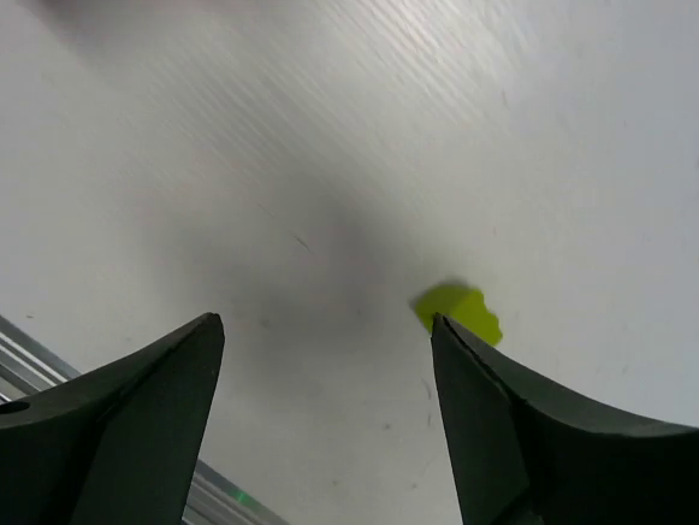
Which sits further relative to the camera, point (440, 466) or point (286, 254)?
point (440, 466)

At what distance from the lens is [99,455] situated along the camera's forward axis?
0.244 feet

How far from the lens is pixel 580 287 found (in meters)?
0.253

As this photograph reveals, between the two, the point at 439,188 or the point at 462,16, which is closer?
the point at 462,16

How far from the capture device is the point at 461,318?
0.745 feet

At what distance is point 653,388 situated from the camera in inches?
10.80

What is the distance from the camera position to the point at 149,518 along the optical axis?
9.4cm

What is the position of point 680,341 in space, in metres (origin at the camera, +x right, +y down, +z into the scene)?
(0.187, 0.044, 0.263)

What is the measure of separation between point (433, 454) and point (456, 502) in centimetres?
4.4

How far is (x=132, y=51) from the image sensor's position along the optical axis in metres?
0.217

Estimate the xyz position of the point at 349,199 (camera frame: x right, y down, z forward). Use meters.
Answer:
(0.000, -0.032, 0.239)

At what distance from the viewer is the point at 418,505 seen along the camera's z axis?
0.310 metres

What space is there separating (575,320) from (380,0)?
192 mm

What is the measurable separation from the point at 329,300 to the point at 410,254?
5.1 cm

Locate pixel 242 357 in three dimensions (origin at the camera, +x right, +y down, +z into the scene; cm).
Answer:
(-6.2, 5.5, 27.3)

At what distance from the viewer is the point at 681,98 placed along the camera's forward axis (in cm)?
21.9

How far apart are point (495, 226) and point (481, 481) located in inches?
6.54

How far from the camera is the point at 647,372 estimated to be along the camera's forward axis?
27.1cm

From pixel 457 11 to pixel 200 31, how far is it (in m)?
0.116

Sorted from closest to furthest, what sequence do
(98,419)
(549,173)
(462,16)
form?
(98,419) → (462,16) → (549,173)

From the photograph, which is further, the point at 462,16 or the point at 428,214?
the point at 428,214

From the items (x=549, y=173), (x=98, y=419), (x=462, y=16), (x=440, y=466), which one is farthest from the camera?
(x=440, y=466)

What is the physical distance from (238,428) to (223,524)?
87 mm
